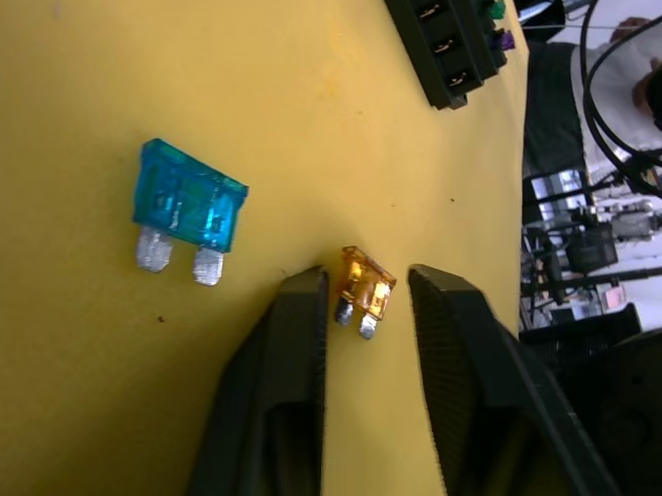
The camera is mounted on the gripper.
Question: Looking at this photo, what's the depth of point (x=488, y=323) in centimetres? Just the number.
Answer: 6.8

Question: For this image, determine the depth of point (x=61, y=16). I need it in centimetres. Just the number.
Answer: 6.1

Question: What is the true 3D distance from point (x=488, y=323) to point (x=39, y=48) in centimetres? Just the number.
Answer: 8.0

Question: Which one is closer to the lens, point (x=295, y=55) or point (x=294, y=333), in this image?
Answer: point (x=294, y=333)

